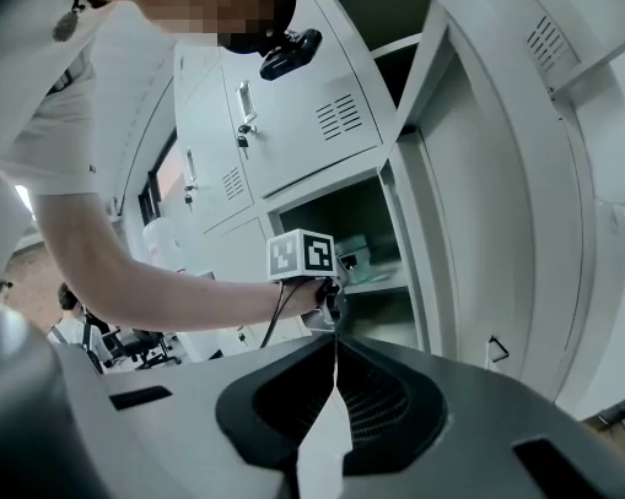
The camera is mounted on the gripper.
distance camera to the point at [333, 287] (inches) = 11.8
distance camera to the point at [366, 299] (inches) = 26.8
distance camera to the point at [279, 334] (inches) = 19.2
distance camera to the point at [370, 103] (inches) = 9.0
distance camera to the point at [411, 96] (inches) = 2.6
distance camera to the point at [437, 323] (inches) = 6.2
